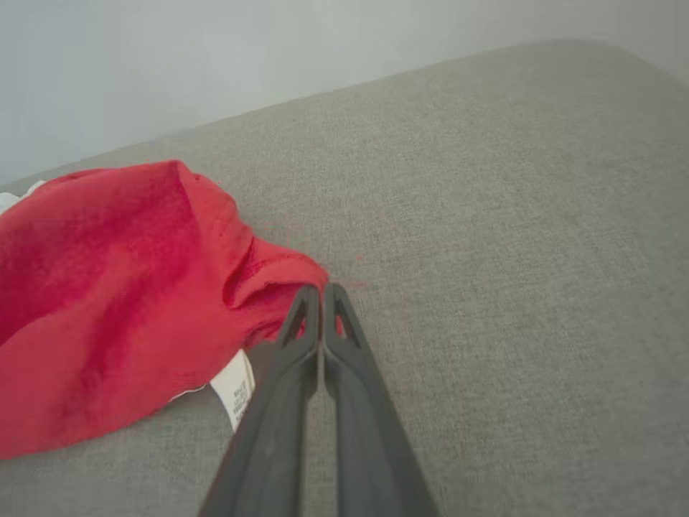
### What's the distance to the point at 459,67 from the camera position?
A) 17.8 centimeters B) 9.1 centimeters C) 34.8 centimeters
C)

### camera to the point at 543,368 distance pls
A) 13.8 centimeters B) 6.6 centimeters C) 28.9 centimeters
A)

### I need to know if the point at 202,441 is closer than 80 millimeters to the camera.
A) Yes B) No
B)

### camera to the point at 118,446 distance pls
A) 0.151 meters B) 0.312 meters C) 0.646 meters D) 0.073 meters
A)

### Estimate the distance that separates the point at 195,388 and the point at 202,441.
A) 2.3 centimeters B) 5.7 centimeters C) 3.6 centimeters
A)

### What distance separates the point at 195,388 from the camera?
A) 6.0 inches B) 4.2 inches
A)

